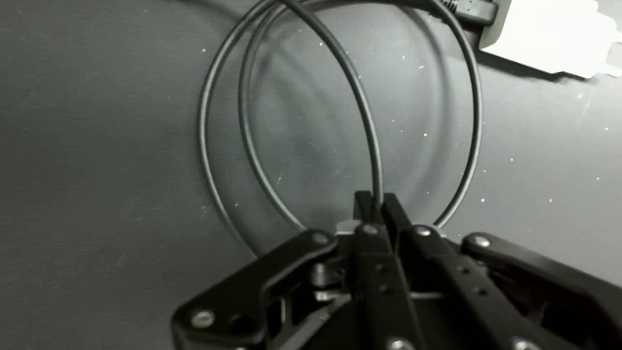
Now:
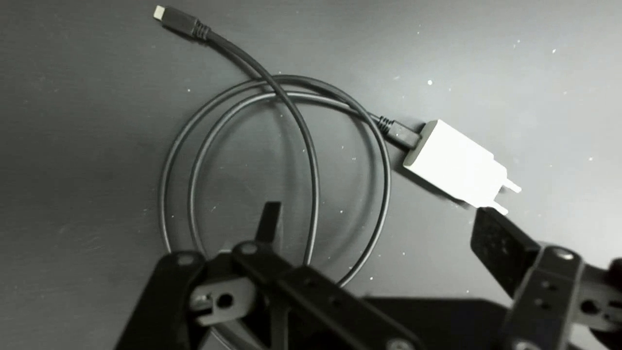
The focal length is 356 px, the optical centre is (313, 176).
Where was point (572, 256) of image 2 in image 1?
on the gripper
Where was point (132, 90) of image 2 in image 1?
[139, 72]
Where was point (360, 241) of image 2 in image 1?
[457, 162]
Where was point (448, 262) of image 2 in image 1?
[565, 152]
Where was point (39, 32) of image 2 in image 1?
[7, 40]
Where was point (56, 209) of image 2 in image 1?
[105, 239]
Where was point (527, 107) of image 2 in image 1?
out of view
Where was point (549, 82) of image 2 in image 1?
out of view
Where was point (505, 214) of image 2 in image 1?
[616, 73]
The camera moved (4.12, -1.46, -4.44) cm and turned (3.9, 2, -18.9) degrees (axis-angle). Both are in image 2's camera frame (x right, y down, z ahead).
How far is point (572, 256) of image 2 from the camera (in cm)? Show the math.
Same point in image 1: it moves with the camera, so can't triangulate
Depth by eye: about 11.5 cm
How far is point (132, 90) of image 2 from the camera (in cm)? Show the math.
Same point in image 1: (139, 72)
Lens distortion: small
Corrected for the turn = (139, 72) rotated by (-3.9, -2, 18.9) degrees = (167, 44)
Parallax in y = 44 - 90 = -46 px
Pixels from centre = 44 - 176 = -132 px
Depth = (focal length * move down - pixels from centre * move ahead) / parallax = (356 * (-1.46) - (-132) * (-4.44)) / (-46) = (-519.76 - 586.08) / (-46) = -1105.84 / (-46) = 24.0 cm
